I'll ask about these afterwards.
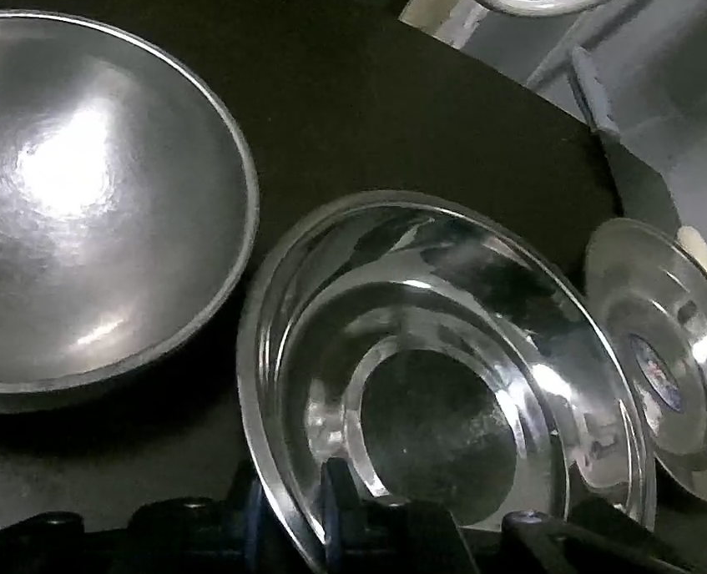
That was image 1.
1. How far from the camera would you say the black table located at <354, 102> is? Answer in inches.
12.0 in
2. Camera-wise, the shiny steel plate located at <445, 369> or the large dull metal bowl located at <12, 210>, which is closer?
the large dull metal bowl
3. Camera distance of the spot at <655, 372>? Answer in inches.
12.1 in
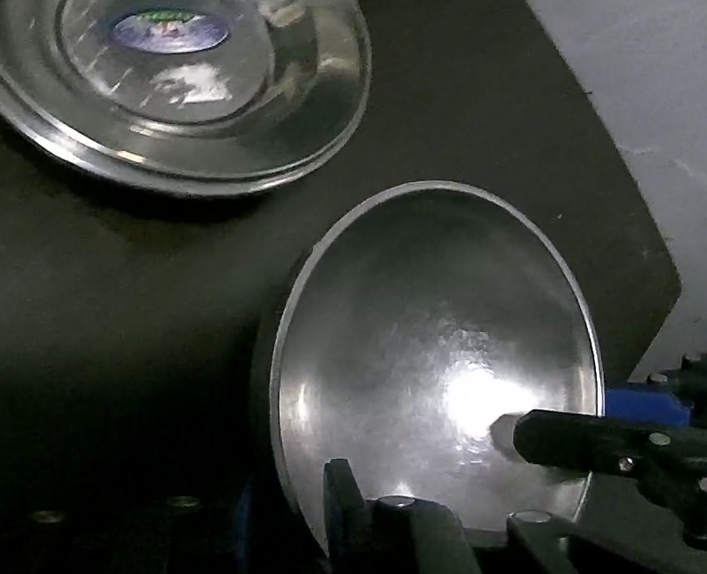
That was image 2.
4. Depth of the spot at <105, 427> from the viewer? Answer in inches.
7.1 in
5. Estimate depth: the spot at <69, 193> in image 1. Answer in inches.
7.0 in
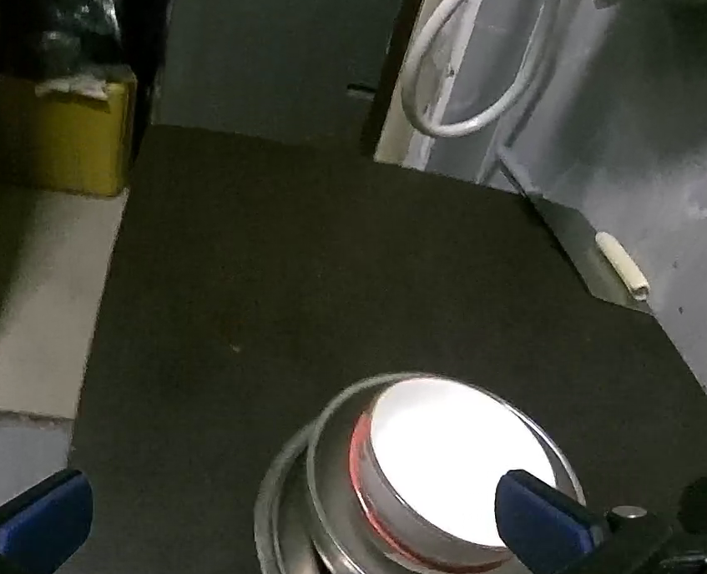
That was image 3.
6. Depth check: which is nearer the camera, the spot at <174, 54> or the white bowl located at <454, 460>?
the white bowl located at <454, 460>
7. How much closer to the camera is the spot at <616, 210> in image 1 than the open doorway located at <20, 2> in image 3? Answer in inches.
42.5 in
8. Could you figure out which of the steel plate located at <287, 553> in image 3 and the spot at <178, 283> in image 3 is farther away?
the spot at <178, 283> in image 3
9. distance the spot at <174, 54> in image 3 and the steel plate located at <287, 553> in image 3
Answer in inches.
44.1 in
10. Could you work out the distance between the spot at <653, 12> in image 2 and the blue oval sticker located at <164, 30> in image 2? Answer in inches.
13.3 in
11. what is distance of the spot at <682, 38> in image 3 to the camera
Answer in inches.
21.6 in
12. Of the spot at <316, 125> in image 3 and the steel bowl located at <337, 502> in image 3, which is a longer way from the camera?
the spot at <316, 125> in image 3
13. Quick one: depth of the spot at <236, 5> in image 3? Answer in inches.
43.5 in
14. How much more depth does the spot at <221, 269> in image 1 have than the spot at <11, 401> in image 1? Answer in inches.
1.6 in
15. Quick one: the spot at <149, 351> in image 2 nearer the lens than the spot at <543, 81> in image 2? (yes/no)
yes
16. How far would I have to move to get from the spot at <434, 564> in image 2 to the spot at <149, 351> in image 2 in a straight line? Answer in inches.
5.6 in
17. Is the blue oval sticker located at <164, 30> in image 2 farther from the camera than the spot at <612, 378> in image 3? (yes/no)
no
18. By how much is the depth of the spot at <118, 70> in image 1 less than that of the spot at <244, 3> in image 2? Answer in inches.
2.9 in
